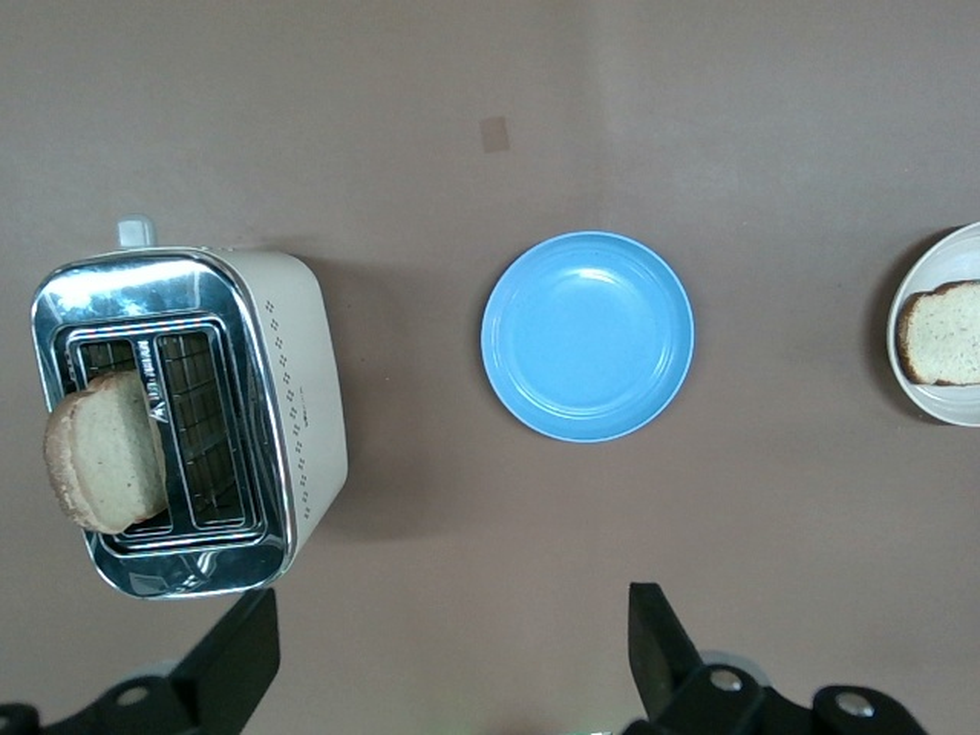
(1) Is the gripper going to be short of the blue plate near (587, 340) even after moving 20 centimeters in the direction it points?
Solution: yes
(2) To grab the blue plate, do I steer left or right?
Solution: right
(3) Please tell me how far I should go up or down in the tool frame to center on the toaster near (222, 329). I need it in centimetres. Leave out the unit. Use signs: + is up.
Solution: 7.1
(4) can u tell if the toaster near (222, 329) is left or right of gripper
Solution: left
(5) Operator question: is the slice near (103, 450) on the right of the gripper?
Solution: no
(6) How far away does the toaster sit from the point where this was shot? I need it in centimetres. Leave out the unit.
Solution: 39.0
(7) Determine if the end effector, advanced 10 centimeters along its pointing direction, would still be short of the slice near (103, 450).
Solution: yes
